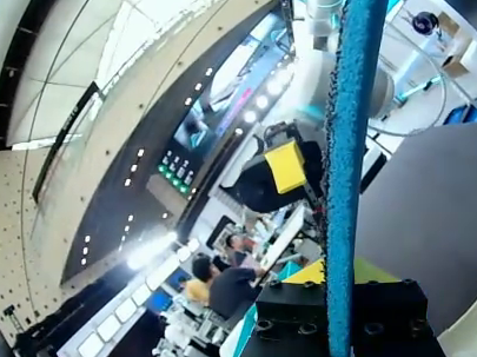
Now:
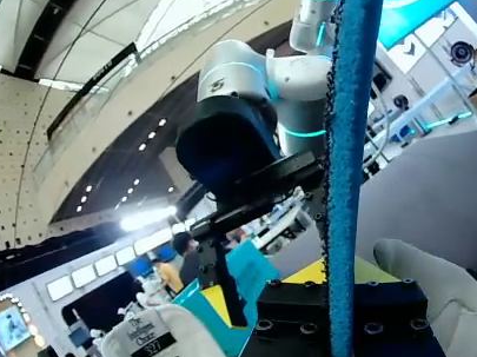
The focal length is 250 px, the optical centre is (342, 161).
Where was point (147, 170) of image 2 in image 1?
[138, 203]
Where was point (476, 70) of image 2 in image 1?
[444, 37]
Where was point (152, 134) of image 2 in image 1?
[134, 167]
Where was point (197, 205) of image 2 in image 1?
[195, 225]
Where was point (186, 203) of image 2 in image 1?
[184, 225]
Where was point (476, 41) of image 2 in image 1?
[437, 9]
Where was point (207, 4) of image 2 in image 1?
[157, 23]
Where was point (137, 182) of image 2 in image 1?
[131, 217]
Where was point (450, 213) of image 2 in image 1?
out of view
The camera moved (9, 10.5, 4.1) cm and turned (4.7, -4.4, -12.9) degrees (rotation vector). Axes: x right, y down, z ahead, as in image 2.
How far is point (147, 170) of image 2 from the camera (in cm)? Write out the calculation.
Same point in image 1: (138, 203)
Lens distortion: too large to triangulate
Estimated depth ≈ 537.1 cm
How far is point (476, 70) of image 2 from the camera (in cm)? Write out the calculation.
Same point in image 1: (444, 37)
Lens distortion: too large to triangulate
Estimated depth ≈ 227.4 cm
